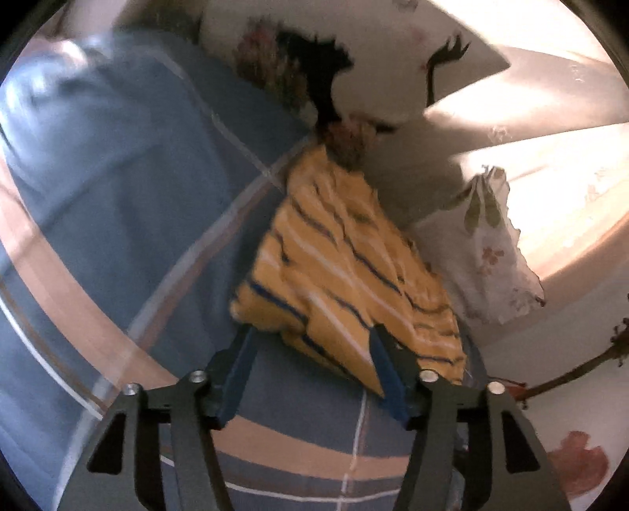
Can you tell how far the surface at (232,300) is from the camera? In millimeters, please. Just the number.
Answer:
146
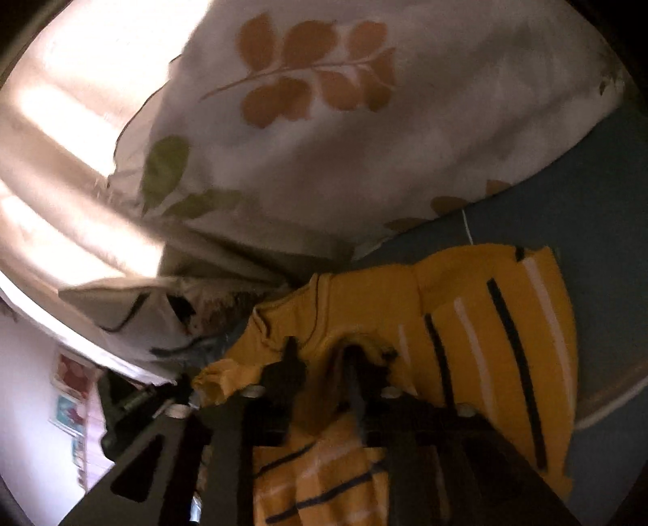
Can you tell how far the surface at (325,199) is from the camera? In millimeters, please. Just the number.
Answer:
174
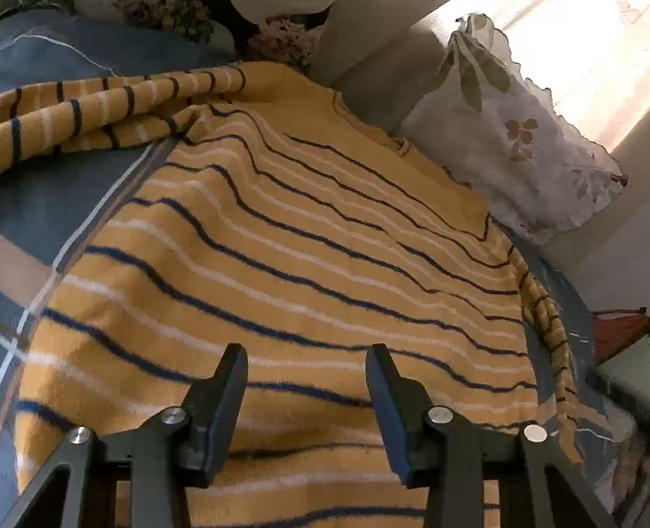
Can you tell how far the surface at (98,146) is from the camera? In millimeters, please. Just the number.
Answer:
166
